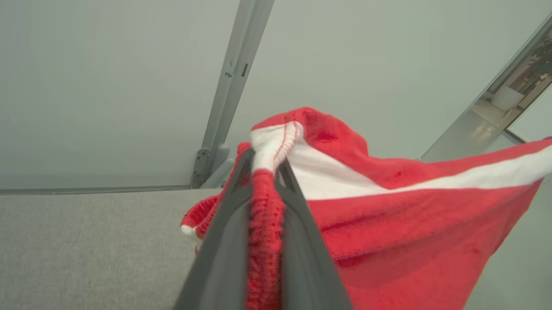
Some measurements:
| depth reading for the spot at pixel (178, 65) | 511 mm |
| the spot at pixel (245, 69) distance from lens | 591 mm |
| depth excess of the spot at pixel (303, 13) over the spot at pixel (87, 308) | 300 mm |
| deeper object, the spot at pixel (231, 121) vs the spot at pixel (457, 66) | the spot at pixel (457, 66) |
